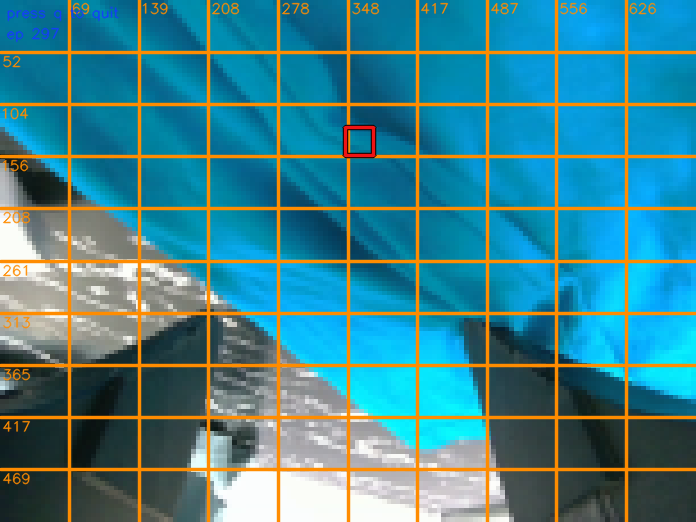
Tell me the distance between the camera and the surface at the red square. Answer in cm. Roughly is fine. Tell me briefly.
Somewhere near 10 cm.
